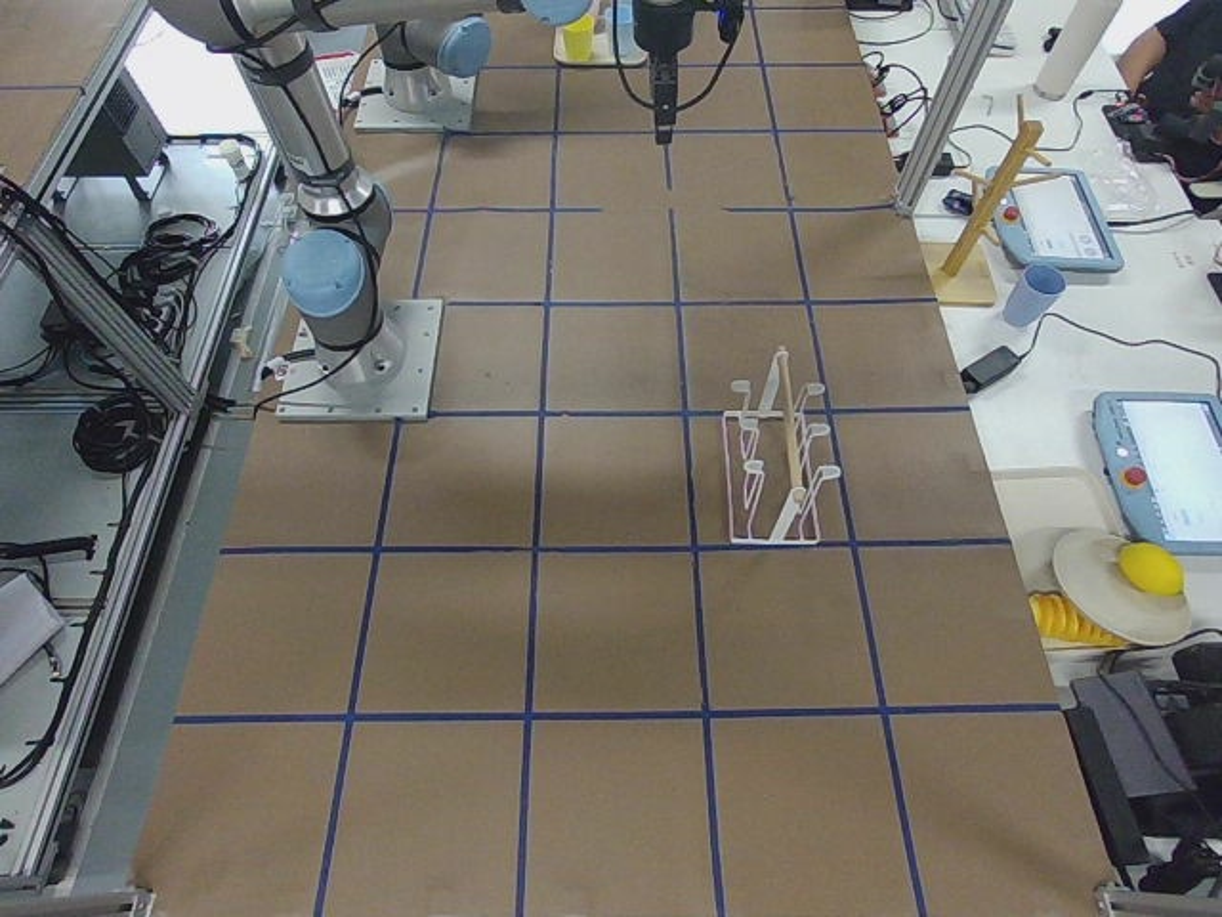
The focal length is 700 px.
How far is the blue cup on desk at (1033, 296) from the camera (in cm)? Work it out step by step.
Endpoints: (1014, 325), (1052, 268)
Real span: about 12.2 cm
Span in pixels = sqrt((1052 - 1014)^2 + (325 - 268)^2) = 69 px
Distance from the camera = focal length * real span / span in pixels = 700 * 12.2 / 69 = 123.8 cm
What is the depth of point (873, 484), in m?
1.11
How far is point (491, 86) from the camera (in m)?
1.62
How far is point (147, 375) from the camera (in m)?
1.83
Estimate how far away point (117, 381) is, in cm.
194.8
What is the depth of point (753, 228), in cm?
139.3
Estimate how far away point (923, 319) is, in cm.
127.1
